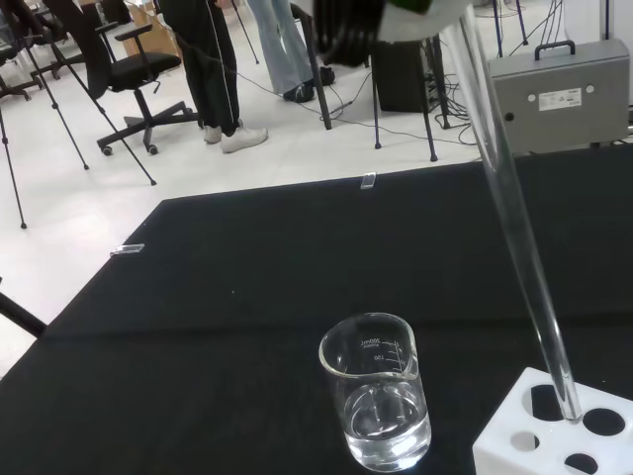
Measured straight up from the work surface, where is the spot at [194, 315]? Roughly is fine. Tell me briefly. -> The spot at [194, 315] is 0 mm above the work surface.
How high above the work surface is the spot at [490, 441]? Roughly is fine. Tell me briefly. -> The spot at [490, 441] is 76 mm above the work surface.
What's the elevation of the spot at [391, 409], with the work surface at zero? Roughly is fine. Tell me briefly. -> Relative to the work surface, the height of the spot at [391, 409] is 53 mm.
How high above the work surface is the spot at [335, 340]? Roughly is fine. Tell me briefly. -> The spot at [335, 340] is 88 mm above the work surface.
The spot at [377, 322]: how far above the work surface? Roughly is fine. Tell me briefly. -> Measured up from the work surface, the spot at [377, 322] is at 89 mm.
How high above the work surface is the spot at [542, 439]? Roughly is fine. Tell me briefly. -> Measured up from the work surface, the spot at [542, 439] is at 76 mm.
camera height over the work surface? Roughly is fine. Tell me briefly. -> The camera is 368 mm above the work surface.
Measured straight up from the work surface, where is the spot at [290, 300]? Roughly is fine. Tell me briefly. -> The spot at [290, 300] is 0 mm above the work surface.
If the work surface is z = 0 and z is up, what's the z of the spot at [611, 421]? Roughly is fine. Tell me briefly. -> Measured up from the work surface, the spot at [611, 421] is at 67 mm.
